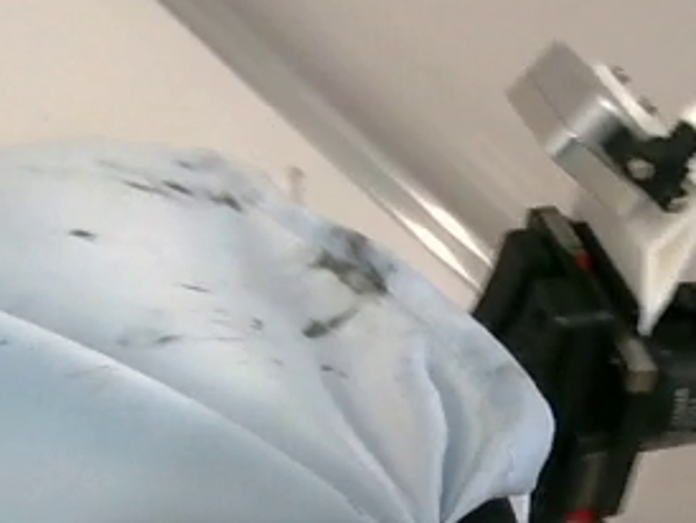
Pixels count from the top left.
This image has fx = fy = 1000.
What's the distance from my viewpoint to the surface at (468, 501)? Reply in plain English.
The surface at (468, 501) sits about 11.2 centimeters away.
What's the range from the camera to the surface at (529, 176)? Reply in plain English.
Around 83.7 centimeters.
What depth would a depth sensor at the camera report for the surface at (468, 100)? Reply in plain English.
Approximately 83.4 centimeters.
